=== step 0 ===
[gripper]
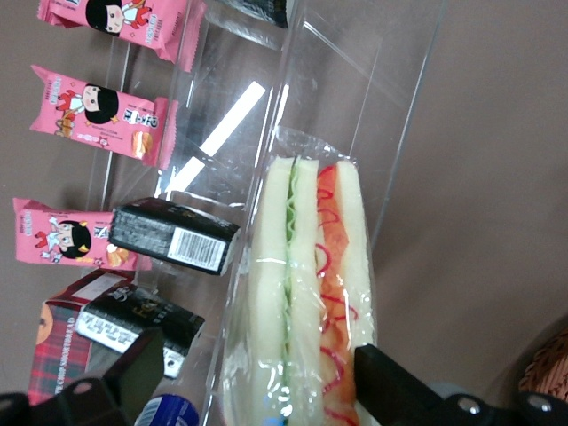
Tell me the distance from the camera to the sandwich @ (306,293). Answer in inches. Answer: 5.5
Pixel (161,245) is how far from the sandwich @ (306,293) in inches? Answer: 4.4
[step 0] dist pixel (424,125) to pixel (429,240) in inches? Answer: 4.6
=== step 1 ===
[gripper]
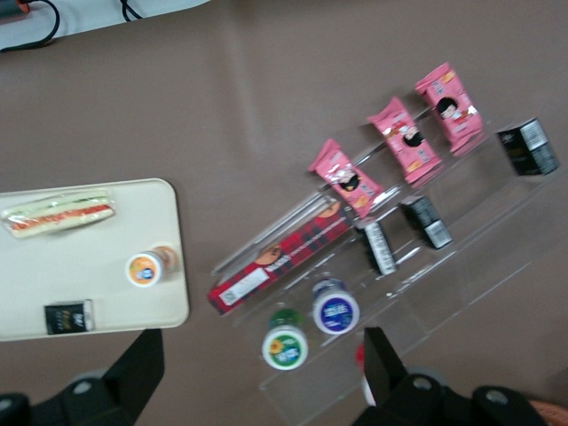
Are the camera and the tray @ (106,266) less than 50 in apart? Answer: Yes.
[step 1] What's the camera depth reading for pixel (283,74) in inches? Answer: 22.9
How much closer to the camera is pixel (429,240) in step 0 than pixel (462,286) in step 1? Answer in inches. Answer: 9.8
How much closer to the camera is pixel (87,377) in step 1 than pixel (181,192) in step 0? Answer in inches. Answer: 9.7
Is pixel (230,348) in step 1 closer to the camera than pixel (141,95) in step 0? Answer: No.
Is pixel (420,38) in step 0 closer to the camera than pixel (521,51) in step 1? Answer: Yes.
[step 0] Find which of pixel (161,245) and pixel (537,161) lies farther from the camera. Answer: pixel (537,161)
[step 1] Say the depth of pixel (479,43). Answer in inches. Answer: 22.3
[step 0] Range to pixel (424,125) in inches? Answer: 13.2
